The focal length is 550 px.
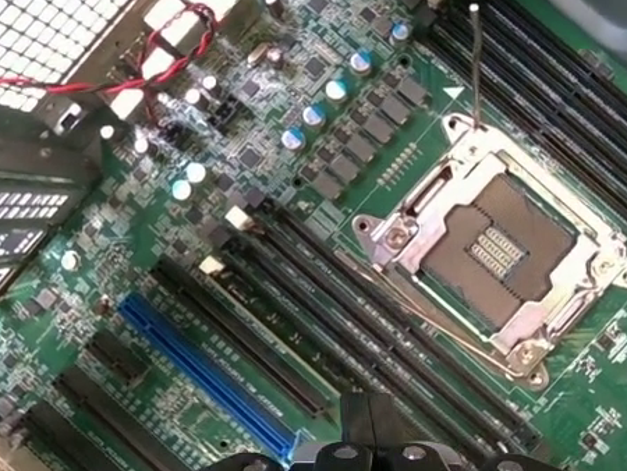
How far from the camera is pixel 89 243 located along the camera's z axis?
236mm

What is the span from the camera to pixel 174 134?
21.5 centimetres

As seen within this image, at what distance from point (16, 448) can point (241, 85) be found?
0.17 metres

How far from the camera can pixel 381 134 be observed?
0.22 m

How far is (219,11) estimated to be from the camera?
198 millimetres

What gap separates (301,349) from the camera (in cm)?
22.9

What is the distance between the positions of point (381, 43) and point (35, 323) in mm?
189

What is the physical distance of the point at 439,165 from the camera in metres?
0.22

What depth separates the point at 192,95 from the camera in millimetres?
217

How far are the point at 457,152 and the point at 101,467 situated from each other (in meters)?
0.20

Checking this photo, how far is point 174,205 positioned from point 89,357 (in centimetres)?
7.4

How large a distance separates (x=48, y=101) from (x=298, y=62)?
9.8 centimetres

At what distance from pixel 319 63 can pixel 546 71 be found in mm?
93

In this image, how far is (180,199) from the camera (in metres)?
0.23

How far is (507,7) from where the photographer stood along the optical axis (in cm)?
21.3

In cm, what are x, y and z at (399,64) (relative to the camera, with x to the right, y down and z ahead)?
(3.6, -7.1, 22.3)

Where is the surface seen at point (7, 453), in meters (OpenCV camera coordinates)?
(-0.122, 0.087, 0.226)

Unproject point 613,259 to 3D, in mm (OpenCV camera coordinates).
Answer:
(120, 10, 215)
